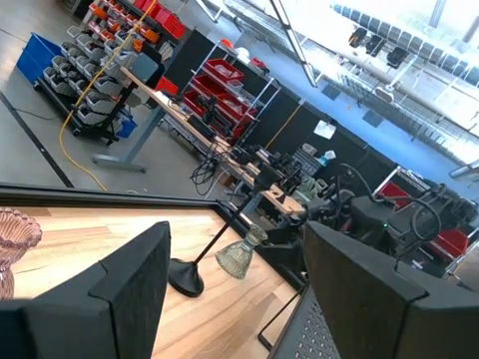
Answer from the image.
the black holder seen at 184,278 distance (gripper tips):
37 cm
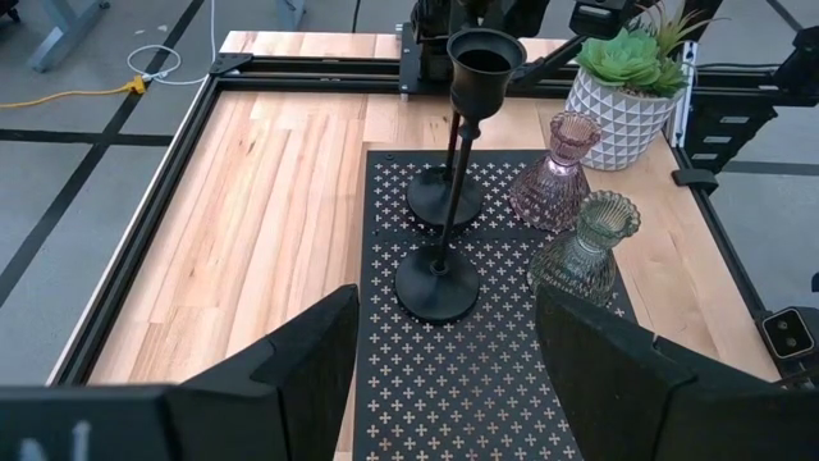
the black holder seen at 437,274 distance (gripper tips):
22 cm
